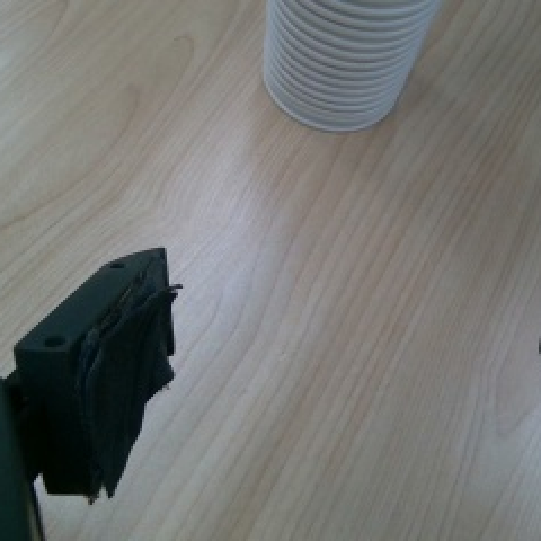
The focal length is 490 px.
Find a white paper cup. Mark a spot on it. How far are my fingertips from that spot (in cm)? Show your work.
Where the fingertips would meet: at (352, 279), depth: about 11.2 cm
White paper cup: at (343, 43), depth: about 19.4 cm
Forward = object depth - fingertip depth = 19.4 - 11.2 = 8.2 cm
Right of the fingertips: about 0.4 cm
Down from the fingertips: about -9.2 cm
Distance = sqrt(forward^2 + right^2 + down^2) = sqrt(8.2^2 + 0.4^2 + (-9.2)^2) = 12.3 cm
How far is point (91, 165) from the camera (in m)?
0.219
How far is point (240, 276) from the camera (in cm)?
21.0
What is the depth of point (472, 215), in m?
0.237
